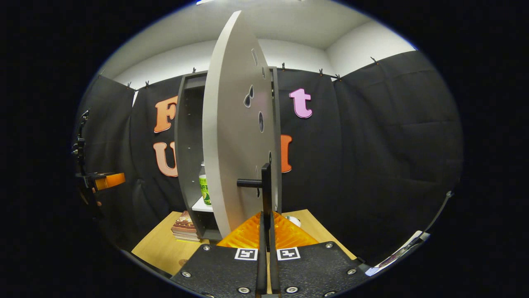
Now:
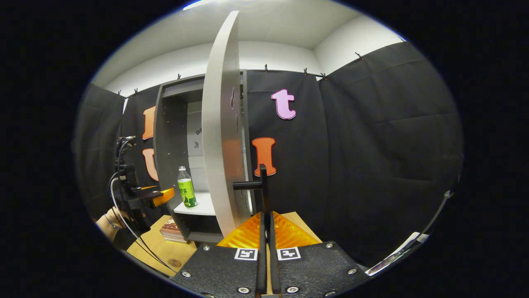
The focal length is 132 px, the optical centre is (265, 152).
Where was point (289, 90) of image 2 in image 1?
[306, 89]
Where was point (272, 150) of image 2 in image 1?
[289, 147]
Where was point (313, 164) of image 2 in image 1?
[326, 163]
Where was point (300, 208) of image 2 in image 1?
[311, 206]
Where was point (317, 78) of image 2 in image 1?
[332, 79]
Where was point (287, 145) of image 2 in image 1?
[303, 143]
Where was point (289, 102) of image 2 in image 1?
[306, 101]
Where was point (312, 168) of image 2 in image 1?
[325, 167]
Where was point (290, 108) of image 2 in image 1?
[307, 107]
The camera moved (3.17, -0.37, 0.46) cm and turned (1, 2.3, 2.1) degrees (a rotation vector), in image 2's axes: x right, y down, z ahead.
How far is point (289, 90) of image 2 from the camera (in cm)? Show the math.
In image 1: (306, 89)
Lens distortion: too large to triangulate
Depth ~ 35.9 cm
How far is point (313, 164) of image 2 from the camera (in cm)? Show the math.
In image 1: (326, 163)
Lens distortion: too large to triangulate
Depth ~ 37.9 cm
